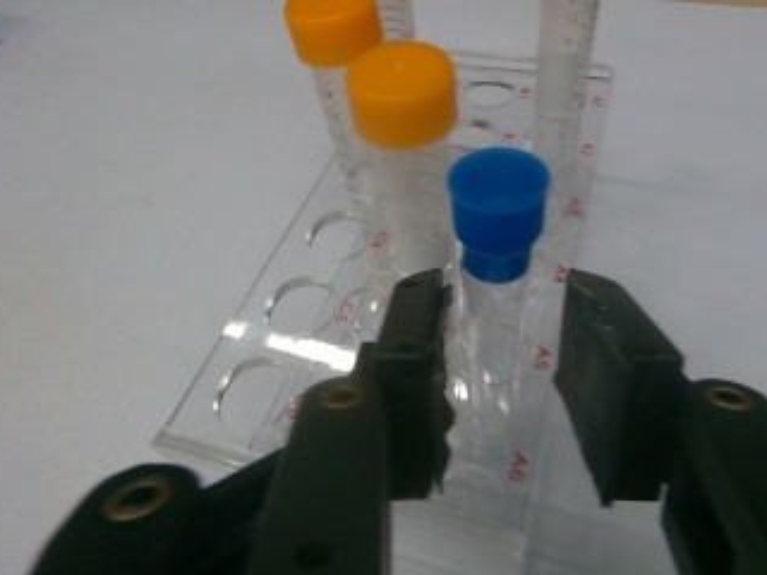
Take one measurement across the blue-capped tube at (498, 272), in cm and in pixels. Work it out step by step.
Actual size ≈ 4.1 cm
Opposite edges: (498, 149), (498, 382)
Size in the image = 382 - 149 = 233 px
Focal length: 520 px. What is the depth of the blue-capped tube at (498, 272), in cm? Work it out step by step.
Depth = focal length · actual size / size in the image = 520 · 4.1 / 233 = 9.2 cm
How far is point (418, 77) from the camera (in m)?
0.094
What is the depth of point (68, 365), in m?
0.205
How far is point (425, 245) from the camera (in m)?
0.116
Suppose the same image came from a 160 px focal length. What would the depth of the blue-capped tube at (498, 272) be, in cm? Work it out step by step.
Depth = focal length · actual size / size in the image = 160 · 4.1 / 233 = 2.8 cm
